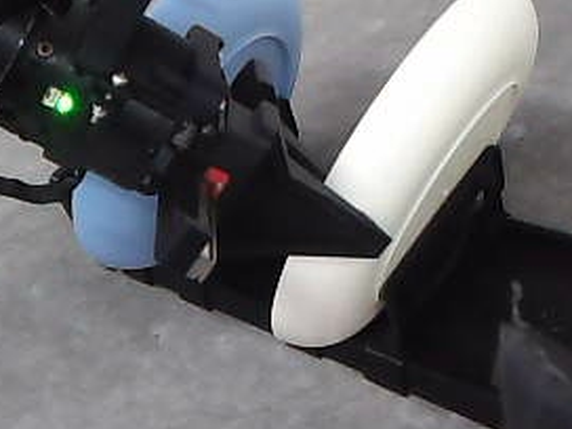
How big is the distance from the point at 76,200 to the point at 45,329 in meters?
0.15

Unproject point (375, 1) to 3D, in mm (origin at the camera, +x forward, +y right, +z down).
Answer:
(740, 70, -167)

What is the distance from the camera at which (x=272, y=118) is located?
14.40 inches

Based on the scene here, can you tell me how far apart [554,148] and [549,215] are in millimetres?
54

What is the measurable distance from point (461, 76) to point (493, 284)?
0.17 m

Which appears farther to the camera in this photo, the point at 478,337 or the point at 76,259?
the point at 76,259

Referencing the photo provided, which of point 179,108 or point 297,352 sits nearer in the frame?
point 179,108

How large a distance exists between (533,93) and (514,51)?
0.22m

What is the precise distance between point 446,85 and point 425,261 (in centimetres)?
12.7

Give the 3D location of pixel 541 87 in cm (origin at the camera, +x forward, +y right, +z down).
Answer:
(62.1, 16.3, -8.2)

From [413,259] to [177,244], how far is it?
0.13 metres

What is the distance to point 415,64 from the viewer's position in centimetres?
37.0

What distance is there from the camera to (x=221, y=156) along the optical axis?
34.8cm

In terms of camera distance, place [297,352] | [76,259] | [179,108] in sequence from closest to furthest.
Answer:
1. [179,108]
2. [297,352]
3. [76,259]

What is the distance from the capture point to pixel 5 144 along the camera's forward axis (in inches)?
29.43

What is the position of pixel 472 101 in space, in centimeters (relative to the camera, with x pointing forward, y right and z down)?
(37.9, 7.3, -4.5)

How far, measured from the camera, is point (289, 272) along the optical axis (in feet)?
1.27

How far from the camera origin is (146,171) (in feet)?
1.15

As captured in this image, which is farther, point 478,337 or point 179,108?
point 478,337

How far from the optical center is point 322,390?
19.92 inches

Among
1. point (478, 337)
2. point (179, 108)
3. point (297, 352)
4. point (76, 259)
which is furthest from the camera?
point (76, 259)

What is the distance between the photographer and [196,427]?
50.9cm

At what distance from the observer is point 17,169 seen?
28.26 inches
